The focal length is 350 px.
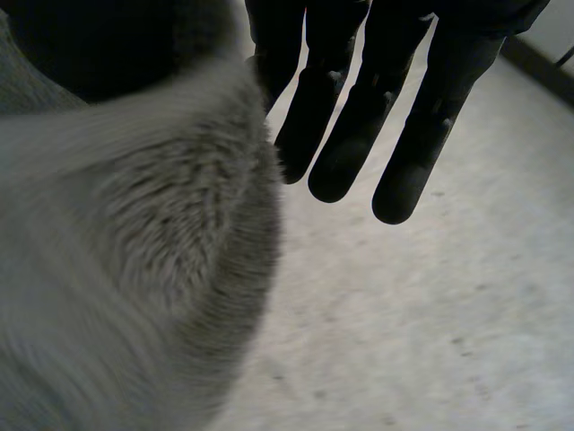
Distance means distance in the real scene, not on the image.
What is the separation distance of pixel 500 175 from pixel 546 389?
1.590 feet

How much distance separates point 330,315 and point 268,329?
0.342 ft

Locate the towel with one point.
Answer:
(134, 268)

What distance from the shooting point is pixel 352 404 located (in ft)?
1.660

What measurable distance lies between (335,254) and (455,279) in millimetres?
239

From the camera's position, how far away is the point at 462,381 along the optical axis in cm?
56.1

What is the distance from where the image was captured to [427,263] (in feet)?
2.194

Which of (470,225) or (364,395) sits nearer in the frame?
(364,395)

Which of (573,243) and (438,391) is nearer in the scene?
(438,391)

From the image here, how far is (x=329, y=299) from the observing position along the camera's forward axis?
582mm

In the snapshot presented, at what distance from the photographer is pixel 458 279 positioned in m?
0.665

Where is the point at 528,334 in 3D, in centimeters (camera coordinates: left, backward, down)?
(-44.4, -63.5, 22.1)

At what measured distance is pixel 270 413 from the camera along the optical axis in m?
0.476

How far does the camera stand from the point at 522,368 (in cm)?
59.6

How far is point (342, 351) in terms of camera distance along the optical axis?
542mm

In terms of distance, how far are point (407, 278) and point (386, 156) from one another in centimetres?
28.8

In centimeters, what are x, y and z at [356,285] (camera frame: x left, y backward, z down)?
(-12.5, -60.7, 12.6)
